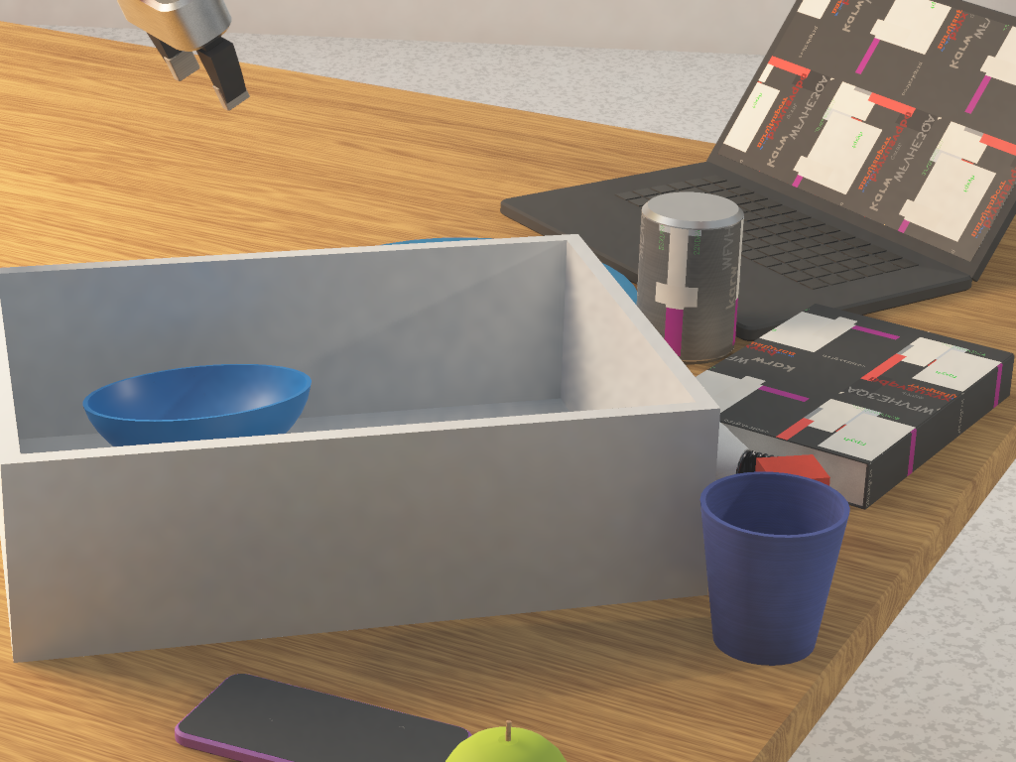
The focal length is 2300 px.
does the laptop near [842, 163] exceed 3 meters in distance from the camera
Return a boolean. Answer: false
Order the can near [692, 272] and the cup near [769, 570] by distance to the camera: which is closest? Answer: Closer: the cup
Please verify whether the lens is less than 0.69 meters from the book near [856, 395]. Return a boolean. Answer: false
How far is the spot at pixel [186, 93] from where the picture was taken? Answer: Approximately 2.29 meters.
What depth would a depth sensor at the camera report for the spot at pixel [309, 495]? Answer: About 1.26 meters from the camera.
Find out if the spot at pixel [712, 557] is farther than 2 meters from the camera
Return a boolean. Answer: false
